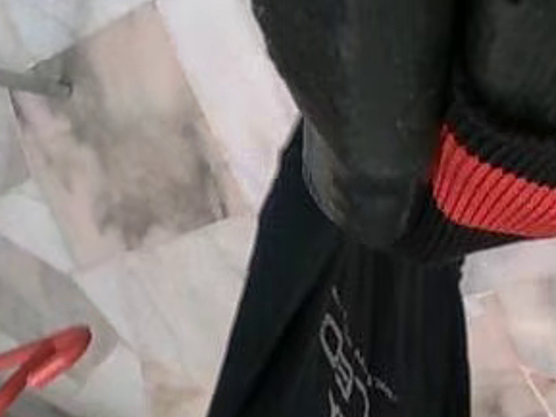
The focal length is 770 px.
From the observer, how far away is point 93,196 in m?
1.20

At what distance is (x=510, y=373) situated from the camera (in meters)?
1.08

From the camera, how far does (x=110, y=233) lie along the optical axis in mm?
1229

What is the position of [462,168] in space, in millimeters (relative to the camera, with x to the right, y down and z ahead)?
(16, -3, 66)

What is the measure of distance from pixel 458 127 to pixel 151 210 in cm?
112.7

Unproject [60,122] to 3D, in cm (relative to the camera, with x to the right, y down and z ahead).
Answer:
(-29.9, -11.7, 114.1)

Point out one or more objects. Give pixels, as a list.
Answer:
- red collar band (541,185)

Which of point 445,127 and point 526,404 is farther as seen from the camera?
point 526,404

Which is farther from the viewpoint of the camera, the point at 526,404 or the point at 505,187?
the point at 526,404

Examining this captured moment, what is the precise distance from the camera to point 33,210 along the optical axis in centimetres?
126.0

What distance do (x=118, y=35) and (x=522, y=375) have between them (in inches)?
28.48

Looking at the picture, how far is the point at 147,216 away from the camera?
118.1 centimetres

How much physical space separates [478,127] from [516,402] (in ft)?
3.74

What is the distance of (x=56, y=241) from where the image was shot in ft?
4.21

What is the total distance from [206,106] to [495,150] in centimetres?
98.8

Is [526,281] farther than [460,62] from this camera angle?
Yes

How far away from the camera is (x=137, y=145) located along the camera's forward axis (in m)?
1.11

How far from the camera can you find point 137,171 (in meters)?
1.14
